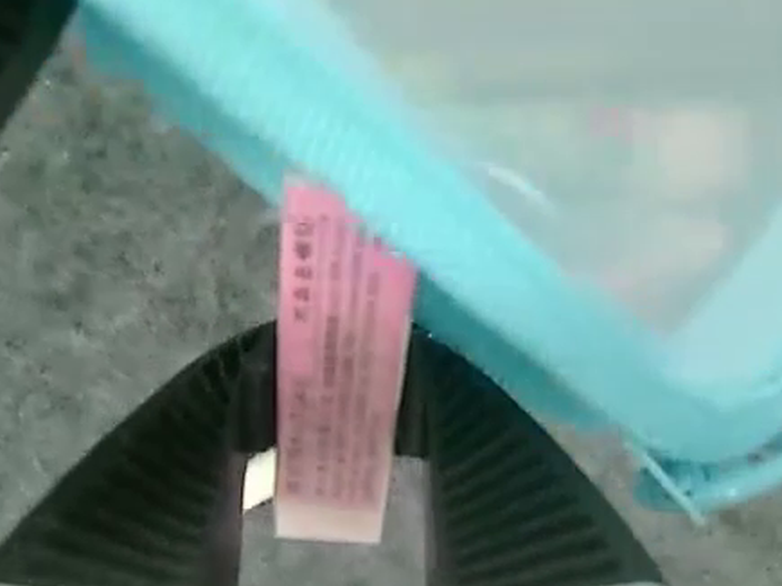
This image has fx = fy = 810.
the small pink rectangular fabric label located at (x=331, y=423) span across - 0.7 inches.
